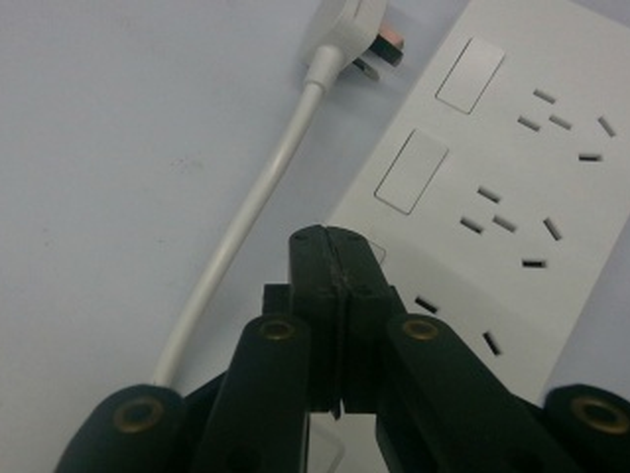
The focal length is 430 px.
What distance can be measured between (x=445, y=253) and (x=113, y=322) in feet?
0.417

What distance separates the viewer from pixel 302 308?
0.077 meters

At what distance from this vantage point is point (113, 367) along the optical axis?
0.159 m

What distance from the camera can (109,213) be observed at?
173mm

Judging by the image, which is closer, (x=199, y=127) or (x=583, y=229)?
(x=583, y=229)

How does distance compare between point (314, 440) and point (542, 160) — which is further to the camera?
point (542, 160)

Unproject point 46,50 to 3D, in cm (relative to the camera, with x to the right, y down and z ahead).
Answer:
(-12.6, -8.7, 19.1)

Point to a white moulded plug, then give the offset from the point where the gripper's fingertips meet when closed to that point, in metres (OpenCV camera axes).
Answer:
(357, 30), offset (0.014, -0.080, 0.041)

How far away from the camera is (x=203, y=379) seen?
159 mm

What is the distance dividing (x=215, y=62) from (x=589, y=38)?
14.8 cm

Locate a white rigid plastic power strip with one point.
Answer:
(508,186)

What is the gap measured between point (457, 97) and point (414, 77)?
36 millimetres

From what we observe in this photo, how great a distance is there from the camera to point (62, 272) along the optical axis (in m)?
0.167

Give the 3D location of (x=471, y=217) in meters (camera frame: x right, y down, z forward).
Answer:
(0.053, -0.006, 0.148)

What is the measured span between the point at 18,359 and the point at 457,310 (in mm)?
165

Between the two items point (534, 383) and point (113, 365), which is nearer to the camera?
point (534, 383)

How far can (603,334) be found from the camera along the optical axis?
164mm

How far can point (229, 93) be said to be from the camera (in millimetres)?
186

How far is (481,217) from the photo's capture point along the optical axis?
0.486 ft

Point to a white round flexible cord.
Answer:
[245, 227]
